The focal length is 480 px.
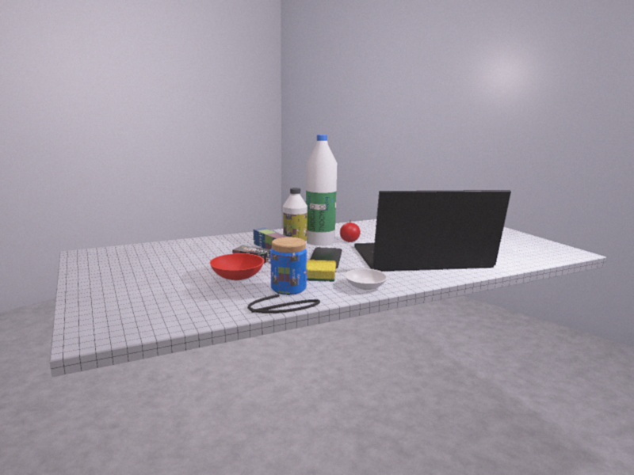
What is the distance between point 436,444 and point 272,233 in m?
1.241

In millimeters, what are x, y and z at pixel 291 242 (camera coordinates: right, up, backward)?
(-55, -11, -1016)

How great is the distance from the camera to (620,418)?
7.093 ft

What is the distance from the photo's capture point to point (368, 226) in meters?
1.620

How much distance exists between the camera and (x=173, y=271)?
1149mm

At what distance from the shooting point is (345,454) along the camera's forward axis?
190.8cm

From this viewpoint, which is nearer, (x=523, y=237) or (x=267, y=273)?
(x=267, y=273)

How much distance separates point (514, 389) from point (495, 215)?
1.554 metres

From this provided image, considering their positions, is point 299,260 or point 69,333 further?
point 299,260

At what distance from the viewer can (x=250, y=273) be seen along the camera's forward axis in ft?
3.541

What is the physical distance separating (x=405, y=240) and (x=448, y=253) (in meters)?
0.122

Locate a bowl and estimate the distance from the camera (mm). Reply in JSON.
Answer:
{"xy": [366, 278], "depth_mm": 1107}

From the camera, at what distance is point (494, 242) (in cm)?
118.4

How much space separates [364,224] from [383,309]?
25.71 inches

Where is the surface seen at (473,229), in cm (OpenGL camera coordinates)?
(37.9, 2.0, -116.1)

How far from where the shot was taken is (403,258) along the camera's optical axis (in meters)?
1.167

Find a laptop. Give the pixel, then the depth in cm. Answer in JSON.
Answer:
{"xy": [437, 229], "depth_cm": 114.8}

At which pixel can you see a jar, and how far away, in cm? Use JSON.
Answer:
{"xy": [288, 265], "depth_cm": 99.7}

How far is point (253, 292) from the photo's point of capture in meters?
1.032
